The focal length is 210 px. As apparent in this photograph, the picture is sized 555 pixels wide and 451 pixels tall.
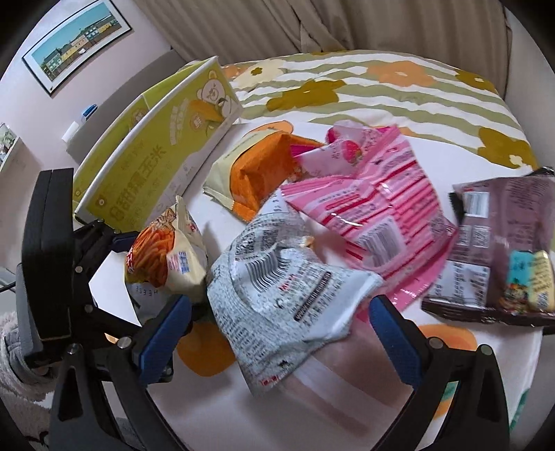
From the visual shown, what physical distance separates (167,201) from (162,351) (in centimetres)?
22.7

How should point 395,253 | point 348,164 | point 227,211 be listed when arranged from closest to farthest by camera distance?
point 395,253 → point 348,164 → point 227,211

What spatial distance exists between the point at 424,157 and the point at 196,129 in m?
0.289

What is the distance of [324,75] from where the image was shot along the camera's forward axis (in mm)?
665

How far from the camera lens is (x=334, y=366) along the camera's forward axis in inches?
5.10

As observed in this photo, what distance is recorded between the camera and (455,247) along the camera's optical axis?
102 millimetres

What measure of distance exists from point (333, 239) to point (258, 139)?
0.375ft

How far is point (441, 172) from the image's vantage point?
6.41 inches

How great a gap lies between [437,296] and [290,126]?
266 millimetres

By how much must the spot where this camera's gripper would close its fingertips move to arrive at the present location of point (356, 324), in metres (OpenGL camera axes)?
(0.055, -0.025, -0.006)

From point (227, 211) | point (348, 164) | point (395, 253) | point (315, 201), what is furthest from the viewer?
point (227, 211)

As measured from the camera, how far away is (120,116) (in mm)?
316

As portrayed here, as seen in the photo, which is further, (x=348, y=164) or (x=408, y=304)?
(x=348, y=164)

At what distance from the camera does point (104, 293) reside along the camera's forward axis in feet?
0.868

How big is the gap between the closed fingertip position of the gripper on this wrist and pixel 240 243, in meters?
0.041

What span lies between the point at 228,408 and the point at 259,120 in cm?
73.1

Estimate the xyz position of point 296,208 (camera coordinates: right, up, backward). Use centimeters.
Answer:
(1.2, 1.9, -13.8)

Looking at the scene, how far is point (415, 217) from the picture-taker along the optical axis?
0.106 metres

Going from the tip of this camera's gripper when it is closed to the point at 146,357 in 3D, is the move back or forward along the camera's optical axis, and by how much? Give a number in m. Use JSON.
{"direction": "back", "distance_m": 0.071}

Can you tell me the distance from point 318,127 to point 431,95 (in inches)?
23.18

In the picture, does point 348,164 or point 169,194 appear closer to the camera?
point 348,164

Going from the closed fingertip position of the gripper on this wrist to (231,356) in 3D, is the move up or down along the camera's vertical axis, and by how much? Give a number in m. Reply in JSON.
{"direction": "down", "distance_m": 0.066}

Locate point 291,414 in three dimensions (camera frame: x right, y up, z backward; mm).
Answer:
(10, -136, -122)

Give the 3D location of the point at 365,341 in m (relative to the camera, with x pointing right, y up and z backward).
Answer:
(0.062, -0.074, -0.129)

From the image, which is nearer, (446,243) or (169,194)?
(446,243)

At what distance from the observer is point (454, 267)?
99mm

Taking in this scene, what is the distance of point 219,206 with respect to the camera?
0.240 meters
